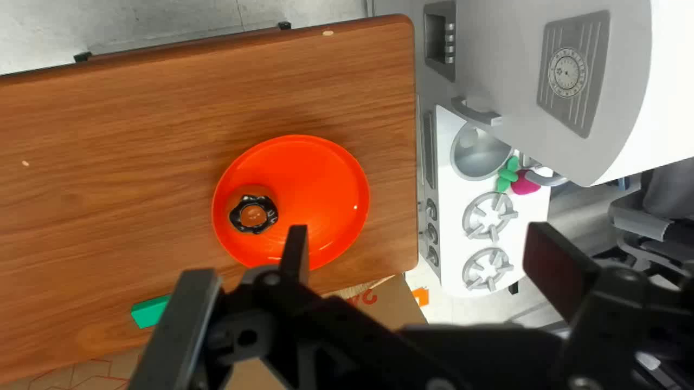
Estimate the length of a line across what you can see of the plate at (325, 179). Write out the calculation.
Real size ≈ 18.2 cm
Edge pixels: (212, 199), (369, 203)
Size in pixels = √((369 - 212)² + (203 - 199)²) = 157 px
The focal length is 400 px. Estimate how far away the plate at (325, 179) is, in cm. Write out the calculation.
Distance = focal length · real size / size in pixels = 400 · 18.2 / 157 = 46.4 cm
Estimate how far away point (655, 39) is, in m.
0.357
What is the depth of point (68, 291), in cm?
45.5
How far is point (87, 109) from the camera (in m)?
0.372
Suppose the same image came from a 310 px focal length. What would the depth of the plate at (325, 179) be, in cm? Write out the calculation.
Distance = focal length · real size / size in pixels = 310 · 18.2 / 157 = 35.9 cm
